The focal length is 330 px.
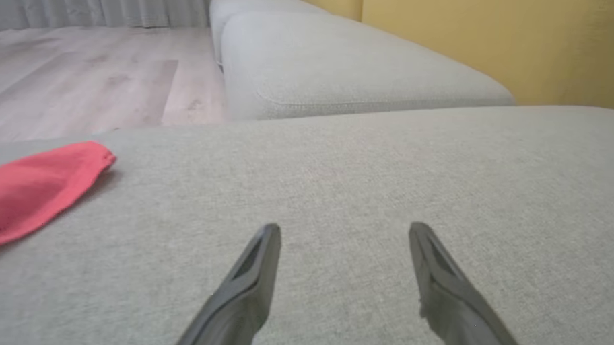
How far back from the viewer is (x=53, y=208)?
8.20 inches

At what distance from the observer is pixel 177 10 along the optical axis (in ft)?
10.90

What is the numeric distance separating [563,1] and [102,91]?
69.83 inches

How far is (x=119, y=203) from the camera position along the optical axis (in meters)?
0.22

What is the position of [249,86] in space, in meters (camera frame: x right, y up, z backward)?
(-0.103, 0.157, -0.640)

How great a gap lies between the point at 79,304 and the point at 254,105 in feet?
1.57

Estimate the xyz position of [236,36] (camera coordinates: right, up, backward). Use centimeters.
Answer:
(-20.5, 40.4, -105.3)

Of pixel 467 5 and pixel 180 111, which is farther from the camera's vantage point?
pixel 180 111

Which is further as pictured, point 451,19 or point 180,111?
point 180,111

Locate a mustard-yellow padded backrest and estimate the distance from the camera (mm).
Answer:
(518, 25), 714 mm

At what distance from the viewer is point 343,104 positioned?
569 mm

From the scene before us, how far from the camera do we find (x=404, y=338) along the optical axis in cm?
13.3

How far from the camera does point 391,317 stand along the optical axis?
0.466 ft

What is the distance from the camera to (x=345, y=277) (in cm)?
16.2

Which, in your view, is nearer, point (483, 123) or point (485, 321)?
point (485, 321)

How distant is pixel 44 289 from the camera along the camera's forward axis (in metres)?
0.16

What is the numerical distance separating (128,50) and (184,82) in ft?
2.88

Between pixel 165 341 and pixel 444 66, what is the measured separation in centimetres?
74.9
